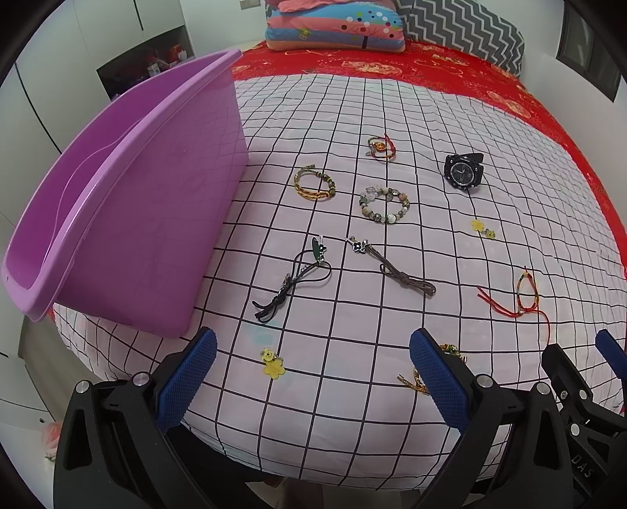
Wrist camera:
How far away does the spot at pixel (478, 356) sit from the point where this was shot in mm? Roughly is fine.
201 mm

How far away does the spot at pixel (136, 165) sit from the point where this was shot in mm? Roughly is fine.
120 mm

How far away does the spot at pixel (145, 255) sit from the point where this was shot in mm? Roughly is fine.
155 mm

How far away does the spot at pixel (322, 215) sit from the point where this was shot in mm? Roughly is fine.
299 mm

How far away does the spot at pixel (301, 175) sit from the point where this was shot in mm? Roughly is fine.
334 mm

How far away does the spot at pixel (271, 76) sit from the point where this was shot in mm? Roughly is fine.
587 mm

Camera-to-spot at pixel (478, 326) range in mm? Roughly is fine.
216 mm

